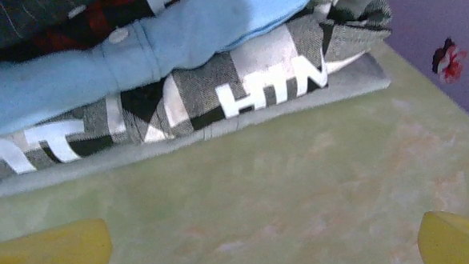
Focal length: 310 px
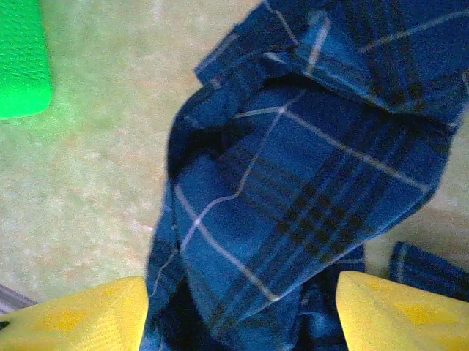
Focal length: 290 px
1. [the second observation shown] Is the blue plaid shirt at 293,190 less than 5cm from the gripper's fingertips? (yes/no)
no
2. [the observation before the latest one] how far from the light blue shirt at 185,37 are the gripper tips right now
11.4cm
